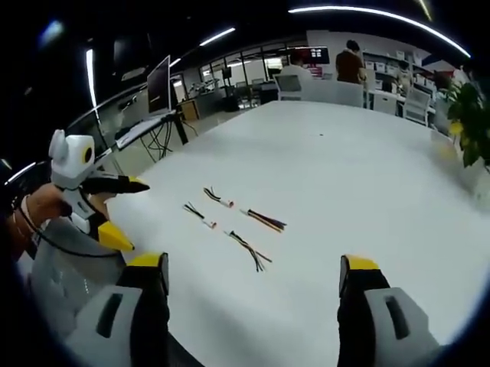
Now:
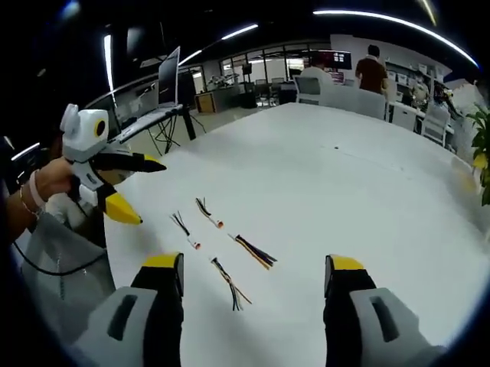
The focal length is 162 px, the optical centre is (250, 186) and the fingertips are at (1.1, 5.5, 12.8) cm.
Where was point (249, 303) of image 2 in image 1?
[270, 261]
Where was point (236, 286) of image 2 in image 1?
[255, 250]
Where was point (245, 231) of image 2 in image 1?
[254, 206]
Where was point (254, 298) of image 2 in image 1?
[273, 257]
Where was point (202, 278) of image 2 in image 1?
[223, 250]
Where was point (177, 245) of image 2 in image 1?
[193, 228]
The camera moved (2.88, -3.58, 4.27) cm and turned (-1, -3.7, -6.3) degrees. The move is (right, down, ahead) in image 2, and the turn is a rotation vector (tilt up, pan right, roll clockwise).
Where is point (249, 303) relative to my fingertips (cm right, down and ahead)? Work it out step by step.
In image 1: (270, 261)
Lens distortion: too large to triangulate
Depth ≈ 15.1 cm
Right of the camera ≈ 0.0 cm
Down from the camera ≈ 13.5 cm
Offset = (right, down, depth) - fingertips = (0.0, 13.5, 15.1) - (1.1, 5.5, 12.8) = (-1.1, 8.0, 2.3) cm
Is that point where the fingertips would close? no
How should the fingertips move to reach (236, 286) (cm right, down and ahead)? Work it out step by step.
In image 1: (255, 250)
Lens distortion: too large to triangulate
Depth ≈ 17.0 cm
Right of the camera ≈ -1.7 cm
Down from the camera ≈ 12.2 cm
Offset = (right, down, depth) - fingertips = (-1.7, 12.2, 17.0) - (1.1, 5.5, 12.8) = (-2.8, 6.7, 4.2) cm
Is that point where the fingertips would close? no
